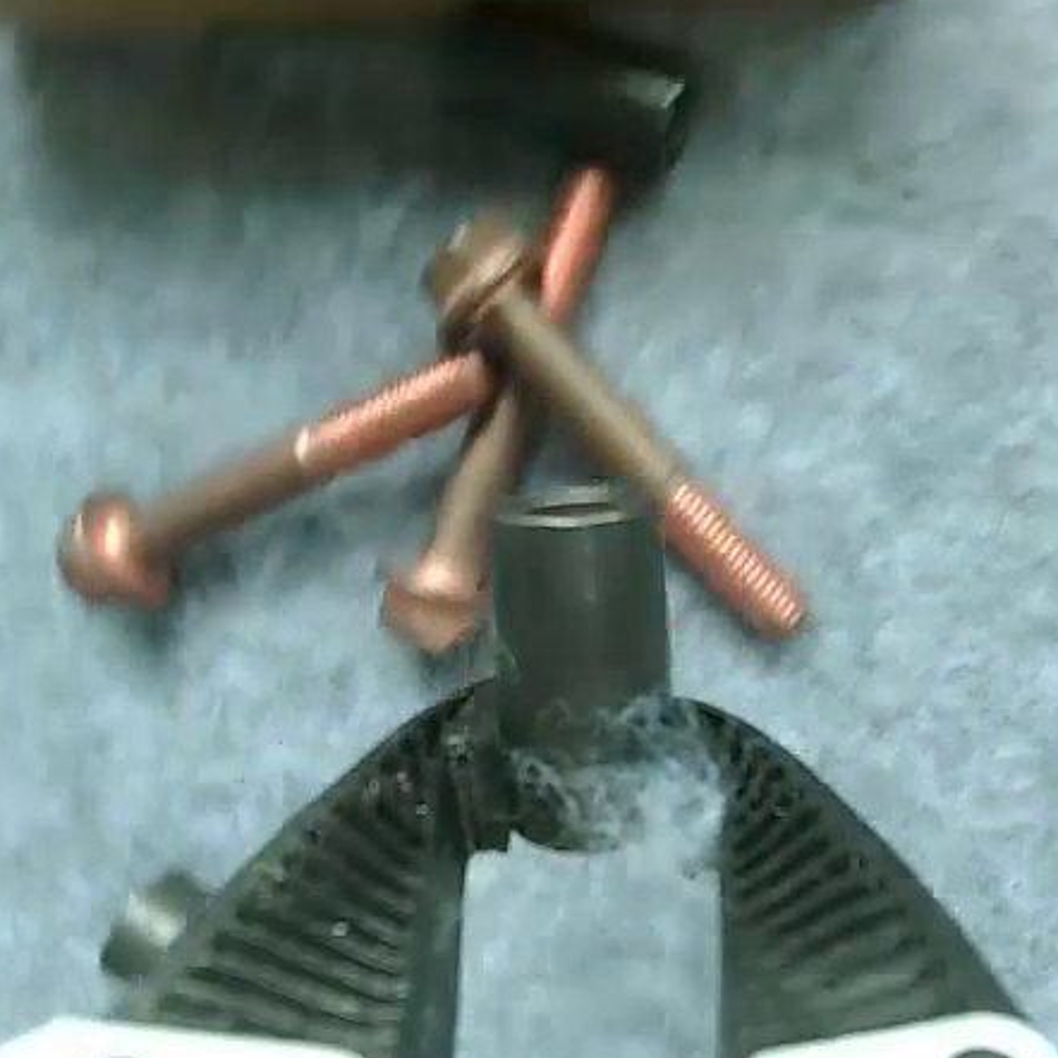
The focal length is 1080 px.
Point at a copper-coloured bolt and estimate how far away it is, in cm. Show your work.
Position in the image: (475, 276)
Opposite edges: (450, 244), (750, 626)
Size in the image = √((750 - 450)² + (626 - 244)²) = 486 px
Physical size ≈ 7.2 cm
Distance = focal length × physical size / size in the image = 1080 × 7.2 / 486 = 16.0 cm
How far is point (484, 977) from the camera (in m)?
0.17
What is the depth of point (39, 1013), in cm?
18.4
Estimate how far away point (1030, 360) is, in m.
0.16
